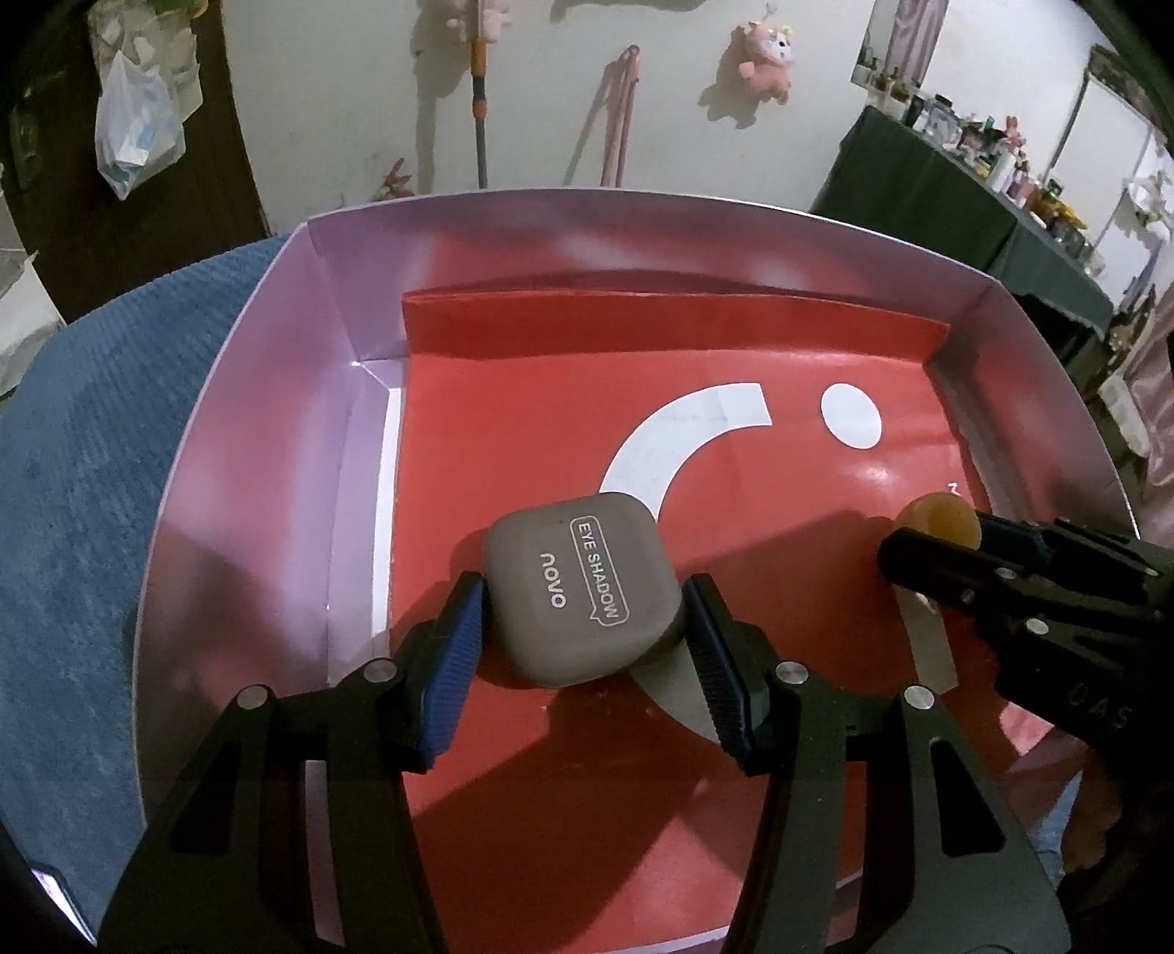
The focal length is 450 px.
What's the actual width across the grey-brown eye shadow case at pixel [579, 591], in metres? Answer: That'd be about 0.047m.
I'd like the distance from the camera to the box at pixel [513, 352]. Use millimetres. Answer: The depth is 165mm.
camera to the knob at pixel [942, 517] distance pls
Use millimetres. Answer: The camera is 124mm from the knob at pixel [942, 517].
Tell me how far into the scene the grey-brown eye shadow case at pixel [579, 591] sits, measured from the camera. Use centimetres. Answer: The grey-brown eye shadow case at pixel [579, 591] sits about 10.7cm away.
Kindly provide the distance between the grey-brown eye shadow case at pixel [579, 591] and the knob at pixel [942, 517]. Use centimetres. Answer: They're about 13.2cm apart.
